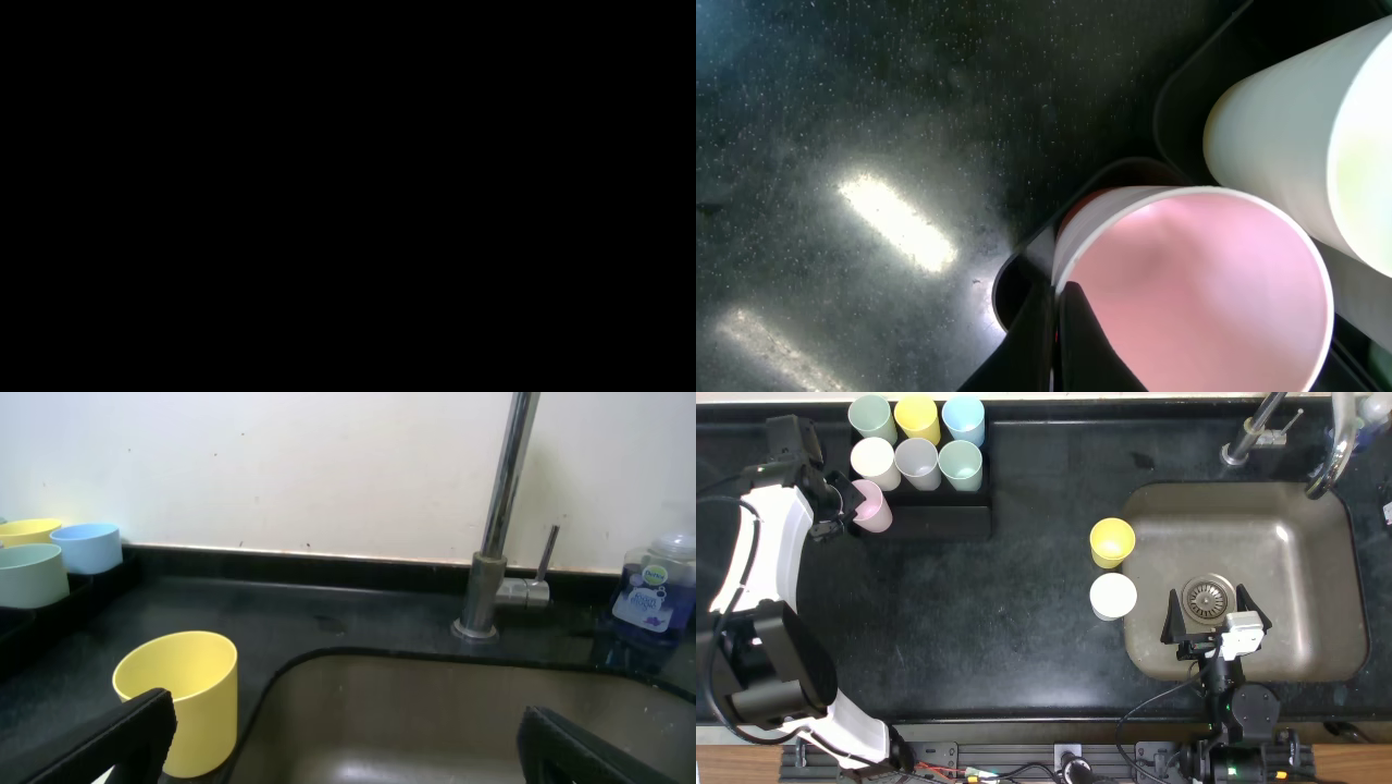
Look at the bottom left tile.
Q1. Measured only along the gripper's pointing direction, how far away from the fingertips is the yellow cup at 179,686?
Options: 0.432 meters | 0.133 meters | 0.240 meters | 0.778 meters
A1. 0.133 meters

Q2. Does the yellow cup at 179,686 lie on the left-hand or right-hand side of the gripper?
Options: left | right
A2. left

